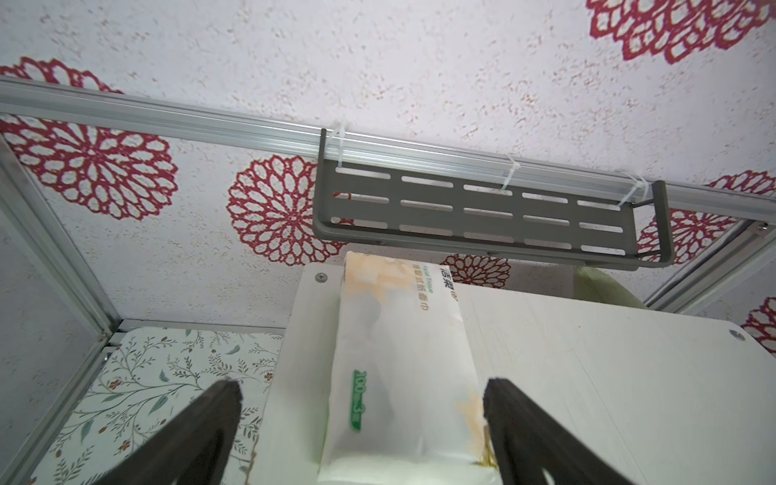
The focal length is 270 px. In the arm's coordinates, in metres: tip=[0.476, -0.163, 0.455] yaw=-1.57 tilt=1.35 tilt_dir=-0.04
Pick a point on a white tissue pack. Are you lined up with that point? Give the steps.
White tissue pack: pixel (398, 356)
Going straight down, the gripper lands at: (353, 437)
Gap right in the picture ≈ 0.022 m
Gap up in the picture ≈ 0.034 m
Picture right, in the arm's axes = (cos(yaw), sin(yaw)) = (cos(-1.57), sin(-1.57)) = (0.001, -1.000)
Picture up, in the arm's axes = (-sin(yaw), cos(yaw)) = (1.000, 0.001)
Move = gap right * picture right + gap up * picture up = 0.022 * (0.001, -1.000) + 0.034 * (1.000, 0.001) = (0.034, -0.022) m
Target = tip + move = (0.476, -0.163) + (0.034, -0.022) = (0.510, -0.185) m
Length of the move = sqrt(0.034^2 + (-0.022)^2) = 0.040 m
Lined up (within 0.02 m)? 0.040 >= 0.02, so no
